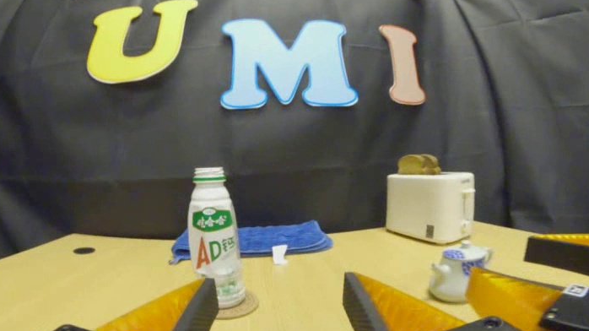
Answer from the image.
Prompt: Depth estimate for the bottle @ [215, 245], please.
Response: Estimated at 31.1 cm.

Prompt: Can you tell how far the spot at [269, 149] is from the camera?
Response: Roughly 68.5 cm.

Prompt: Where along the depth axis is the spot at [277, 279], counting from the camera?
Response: I'd estimate 42.4 cm.

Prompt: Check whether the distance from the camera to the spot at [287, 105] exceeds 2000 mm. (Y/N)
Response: N

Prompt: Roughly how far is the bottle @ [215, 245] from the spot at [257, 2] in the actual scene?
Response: 79.0 cm

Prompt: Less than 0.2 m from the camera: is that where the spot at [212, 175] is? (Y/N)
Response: N

